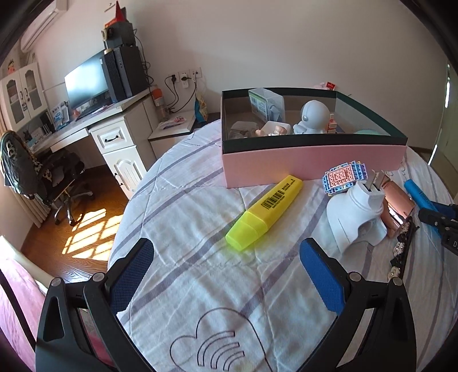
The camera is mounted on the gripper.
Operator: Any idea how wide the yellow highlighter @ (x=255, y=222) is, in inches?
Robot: 1.0 in.
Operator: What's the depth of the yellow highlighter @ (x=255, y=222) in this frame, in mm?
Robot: 142 mm.
